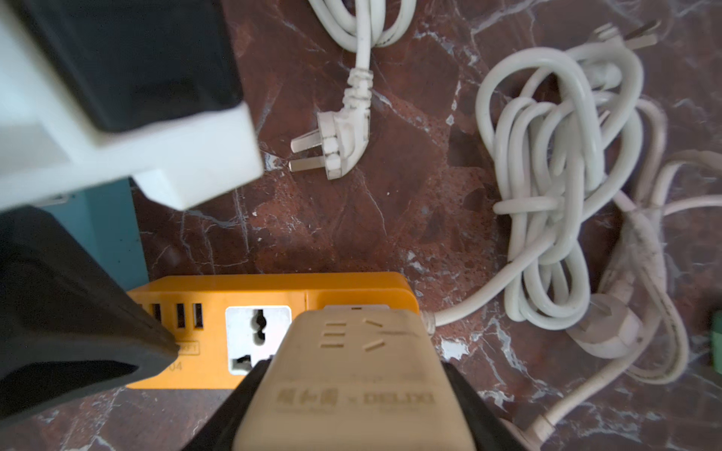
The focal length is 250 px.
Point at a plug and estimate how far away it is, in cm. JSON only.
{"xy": [339, 135], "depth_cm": 13.3}
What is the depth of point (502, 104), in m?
0.17
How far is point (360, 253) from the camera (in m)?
0.17
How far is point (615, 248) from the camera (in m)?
0.18
